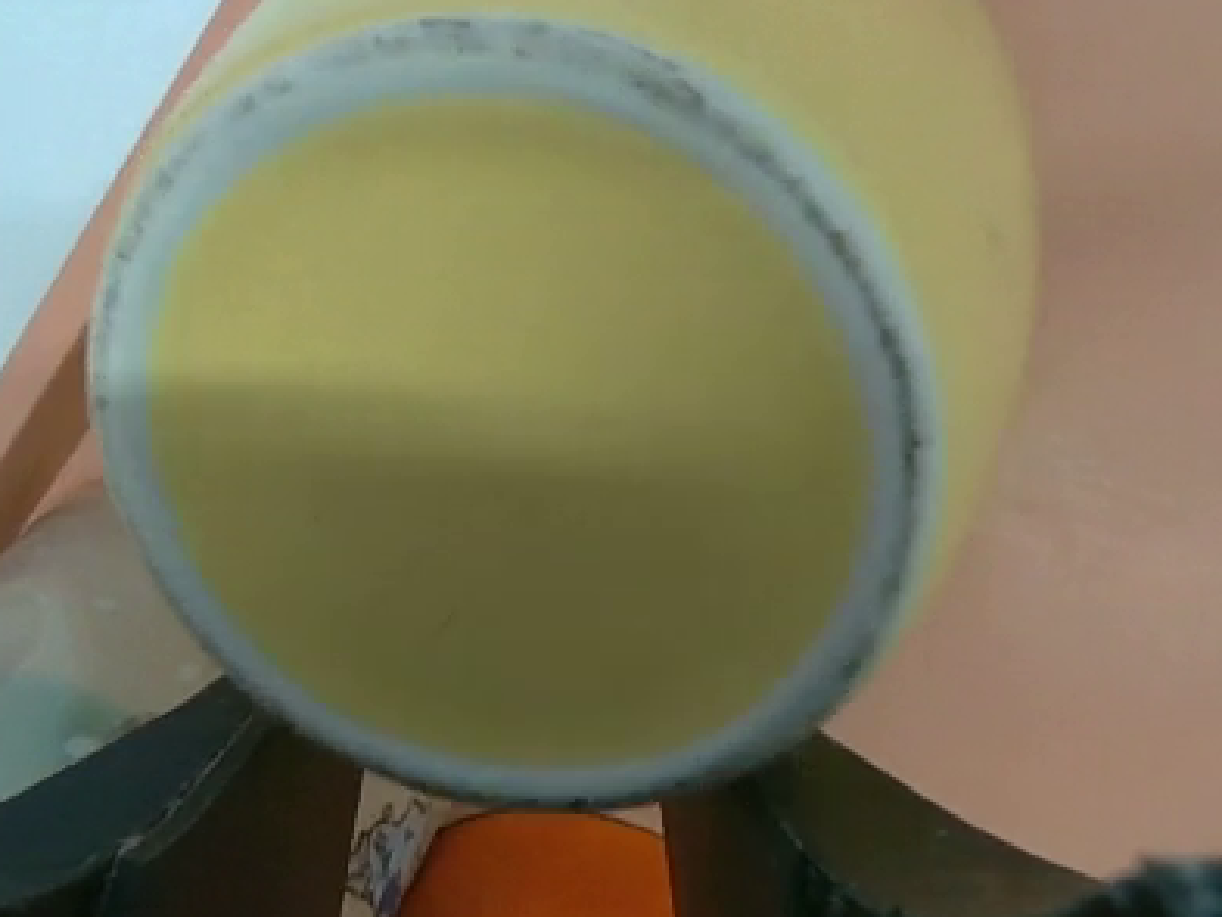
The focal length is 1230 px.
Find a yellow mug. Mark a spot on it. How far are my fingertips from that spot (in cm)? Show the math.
Where the fingertips would meet: pixel (502, 633), depth: about 14.9 cm
Yellow mug: pixel (567, 306), depth: about 7.7 cm
Forward = object depth - fingertip depth = 7.7 - 14.9 = -7.2 cm
Right of the fingertips: about 0.6 cm
Down from the fingertips: about -2.9 cm
Distance = sqrt(forward^2 + right^2 + down^2) = sqrt((-7.2)^2 + 0.6^2 + (-2.9)^2) = 7.8 cm
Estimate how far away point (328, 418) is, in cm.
8.3
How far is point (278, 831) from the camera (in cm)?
10.5
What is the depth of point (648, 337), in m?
0.076
